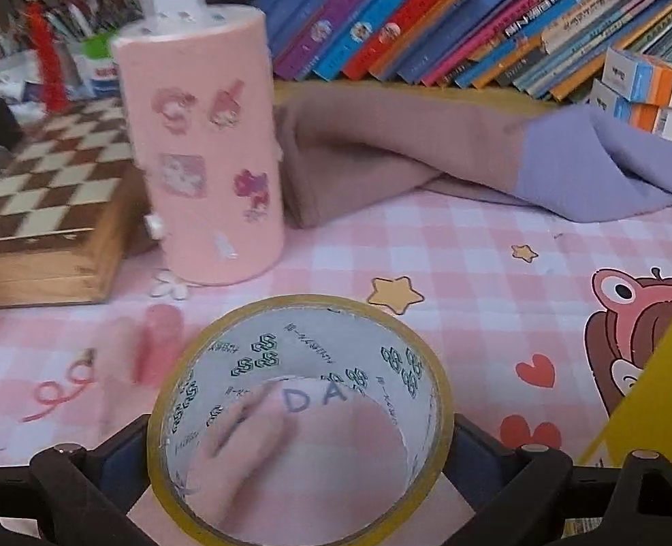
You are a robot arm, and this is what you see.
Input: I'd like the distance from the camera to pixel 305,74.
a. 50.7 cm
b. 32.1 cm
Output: a
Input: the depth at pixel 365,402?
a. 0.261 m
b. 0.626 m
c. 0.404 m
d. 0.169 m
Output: a
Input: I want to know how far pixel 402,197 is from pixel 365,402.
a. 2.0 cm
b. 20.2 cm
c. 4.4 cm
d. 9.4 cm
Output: b
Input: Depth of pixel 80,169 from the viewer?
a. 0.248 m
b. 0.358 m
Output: b
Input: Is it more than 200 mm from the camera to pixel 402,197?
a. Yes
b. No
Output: a
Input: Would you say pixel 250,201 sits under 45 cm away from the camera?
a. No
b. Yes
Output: b
